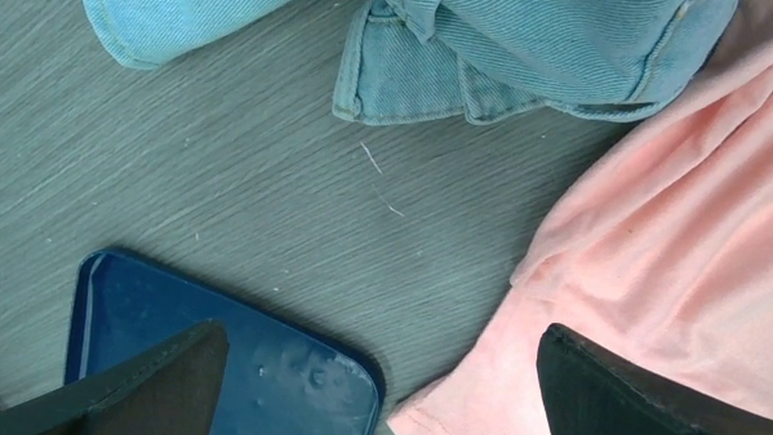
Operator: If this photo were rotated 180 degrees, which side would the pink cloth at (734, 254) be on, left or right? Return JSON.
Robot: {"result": "left"}
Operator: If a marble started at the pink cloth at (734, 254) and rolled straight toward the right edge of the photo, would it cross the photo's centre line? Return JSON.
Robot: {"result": "no"}
